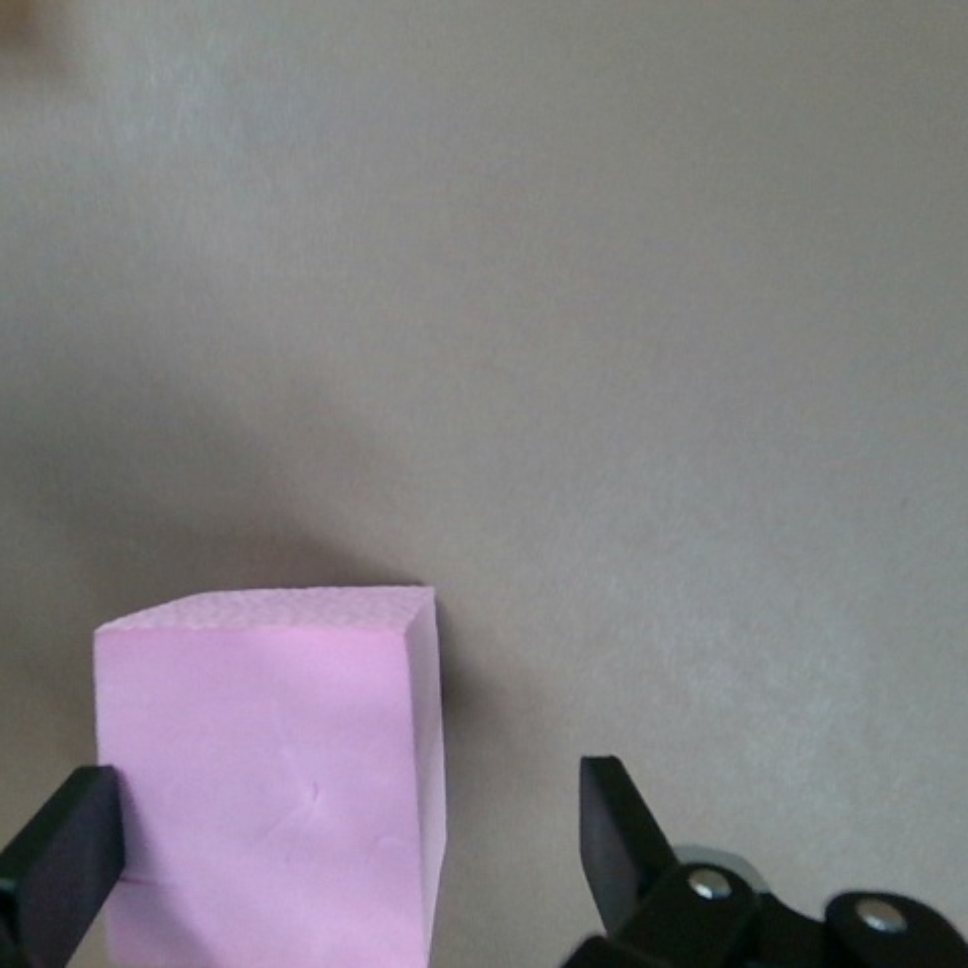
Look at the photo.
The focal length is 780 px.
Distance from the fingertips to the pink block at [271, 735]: 2.9 cm.
